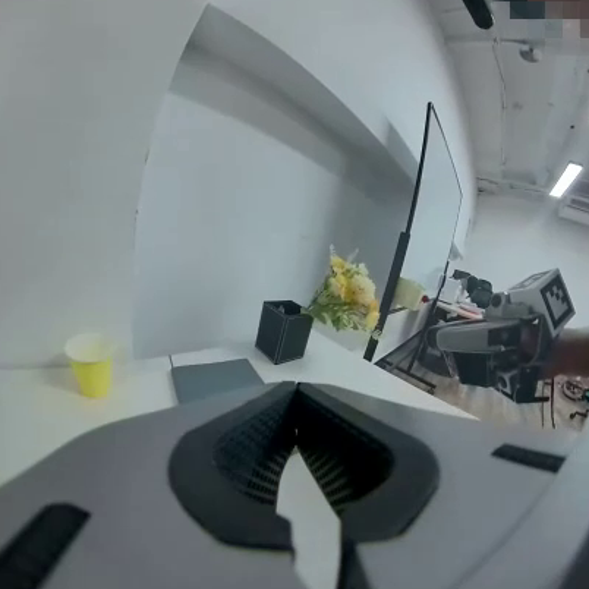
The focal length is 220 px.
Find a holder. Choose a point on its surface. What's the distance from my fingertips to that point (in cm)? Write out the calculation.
Where the fingertips would meet: pixel (307, 378), depth ≈ 11.0 cm
Holder: pixel (283, 331), depth ≈ 45.3 cm
Ahead = object depth - fingertip depth = 45.3 - 11.0 = 34.3 cm
Right of the fingertips ≈ -2.6 cm
Down from the fingertips ≈ 6.3 cm
Distance = √(ahead² + right² + down²) = √(34.3² + (-2.6)² + 6.3²) = 35.0 cm
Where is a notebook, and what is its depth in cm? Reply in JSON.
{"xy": [214, 378], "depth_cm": 36.3}
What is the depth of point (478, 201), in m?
3.63
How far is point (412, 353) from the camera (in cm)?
236.3
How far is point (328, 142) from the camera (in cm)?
77.6
